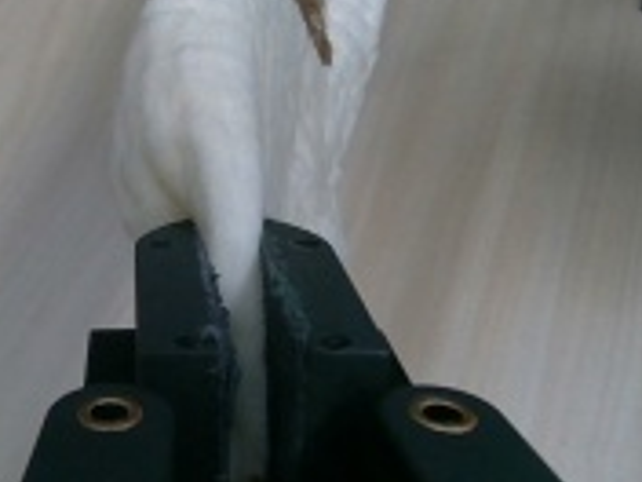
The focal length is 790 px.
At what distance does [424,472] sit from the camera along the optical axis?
0.217 ft

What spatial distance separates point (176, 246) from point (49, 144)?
26.1 cm

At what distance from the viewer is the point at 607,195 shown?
0.378 m

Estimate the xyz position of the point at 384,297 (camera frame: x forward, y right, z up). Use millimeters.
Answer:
(323, 23, -22)

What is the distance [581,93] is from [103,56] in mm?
232

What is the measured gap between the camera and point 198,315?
0.082 m

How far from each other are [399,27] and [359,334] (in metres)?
0.359

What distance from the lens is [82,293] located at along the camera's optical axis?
295mm

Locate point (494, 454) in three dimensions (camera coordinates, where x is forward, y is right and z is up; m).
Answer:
(0.069, 0.014, -0.018)

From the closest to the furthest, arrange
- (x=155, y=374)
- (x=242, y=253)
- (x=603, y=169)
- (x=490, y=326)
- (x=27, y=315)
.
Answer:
(x=155, y=374)
(x=242, y=253)
(x=27, y=315)
(x=490, y=326)
(x=603, y=169)

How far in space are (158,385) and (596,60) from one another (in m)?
0.399

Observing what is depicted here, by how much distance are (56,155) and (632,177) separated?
25.7 centimetres

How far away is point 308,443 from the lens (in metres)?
0.078

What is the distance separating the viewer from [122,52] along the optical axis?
37.2cm

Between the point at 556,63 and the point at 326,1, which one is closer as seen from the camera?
the point at 326,1

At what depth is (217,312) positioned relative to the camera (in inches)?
3.32

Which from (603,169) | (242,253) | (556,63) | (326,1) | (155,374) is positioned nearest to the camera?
(155,374)

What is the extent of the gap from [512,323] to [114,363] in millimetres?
261

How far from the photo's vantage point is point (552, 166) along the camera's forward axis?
383 millimetres

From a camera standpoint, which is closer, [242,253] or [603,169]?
[242,253]

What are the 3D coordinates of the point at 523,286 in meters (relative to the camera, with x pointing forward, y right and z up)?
(0.341, 0.078, -0.018)

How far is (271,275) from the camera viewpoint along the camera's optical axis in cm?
9.5

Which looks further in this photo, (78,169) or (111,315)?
(78,169)
